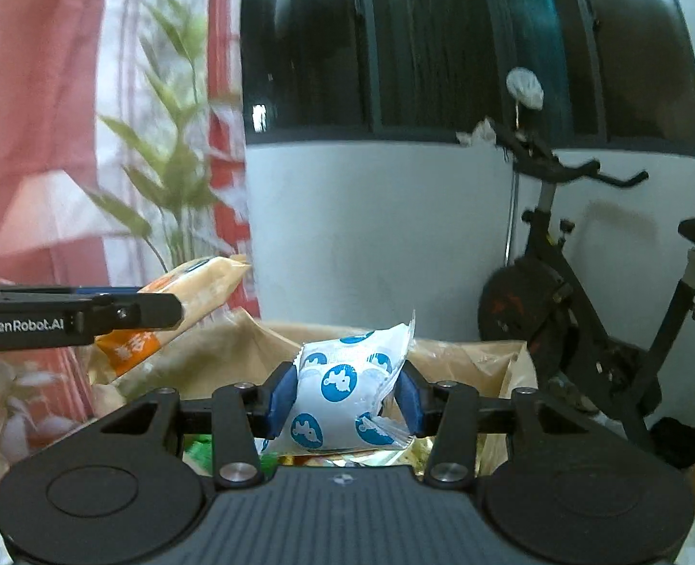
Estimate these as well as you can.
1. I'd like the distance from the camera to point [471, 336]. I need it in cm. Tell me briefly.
Estimated at 156 centimetres.
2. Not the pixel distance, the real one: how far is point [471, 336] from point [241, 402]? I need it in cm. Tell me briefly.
It's about 161 centimetres.
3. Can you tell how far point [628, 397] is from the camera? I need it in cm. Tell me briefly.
I'd say 79 centimetres.
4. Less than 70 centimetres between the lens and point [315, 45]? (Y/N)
N
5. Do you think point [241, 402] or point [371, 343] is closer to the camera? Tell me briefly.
Point [241, 402] is nearer the lens.
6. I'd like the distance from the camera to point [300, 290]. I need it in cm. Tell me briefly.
Depth: 123 centimetres.
